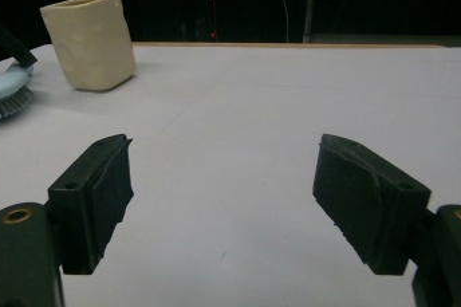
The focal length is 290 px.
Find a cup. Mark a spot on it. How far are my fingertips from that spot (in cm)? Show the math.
Where the fingertips would meet: at (222, 163), depth ~ 11.2 cm
Cup: at (83, 20), depth ~ 33.3 cm
Ahead = object depth - fingertip depth = 33.3 - 11.2 = 22.1 cm
Right of the fingertips ~ -14.2 cm
Down from the fingertips ~ -15.1 cm
Total distance = sqrt(ahead**2 + right**2 + down**2) = sqrt(22.1**2 + (-14.2)**2 + (-15.1)**2) = 30.3 cm
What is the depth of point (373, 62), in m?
0.37
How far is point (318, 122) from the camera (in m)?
0.26
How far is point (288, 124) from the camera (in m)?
0.27
